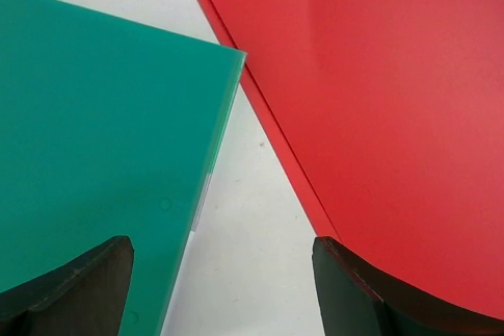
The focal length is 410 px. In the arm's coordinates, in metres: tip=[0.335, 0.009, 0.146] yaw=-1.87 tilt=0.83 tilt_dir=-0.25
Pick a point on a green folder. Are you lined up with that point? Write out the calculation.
Green folder: pixel (63, 125)
Where the gripper would land if lowered straight down: (240, 212)
Offset right in the image ~ -0.124 m
Offset up in the image ~ 0.062 m
Image right, in the arm's axes = (cos(yaw), sin(yaw)) = (cos(-1.87), sin(-1.87)) = (-0.295, -0.956)
Image up, in the arm's axes = (-sin(yaw), cos(yaw)) = (0.956, -0.295)
Move = offset right * image right + offset up * image up = -0.124 * (-0.295, -0.956) + 0.062 * (0.956, -0.295) = (0.096, 0.100) m
Goal = tip + move = (0.335, 0.009) + (0.096, 0.100) = (0.431, 0.109) m
Length of the move = sqrt(0.096**2 + 0.100**2) = 0.139 m
Lined up (within 0.02 m)? 0.139 >= 0.02, so no
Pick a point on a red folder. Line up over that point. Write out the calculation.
Red folder: pixel (405, 76)
Where the gripper would land if lowered straight down: (240, 212)
Offset right in the image ~ 0.113 m
Offset up in the image ~ 0.094 m
Image right, in the arm's axes = (cos(yaw), sin(yaw)) = (cos(-1.87), sin(-1.87)) = (-0.295, -0.956)
Image up, in the arm's axes = (-sin(yaw), cos(yaw)) = (0.956, -0.295)
Move = offset right * image right + offset up * image up = 0.113 * (-0.295, -0.956) + 0.094 * (0.956, -0.295) = (0.057, -0.136) m
Goal = tip + move = (0.335, 0.009) + (0.057, -0.136) = (0.392, -0.127) m
Length of the move = sqrt(0.057**2 + (-0.136)**2) = 0.147 m
Lined up already (within 0.02 m)? 0.147 >= 0.02, so no
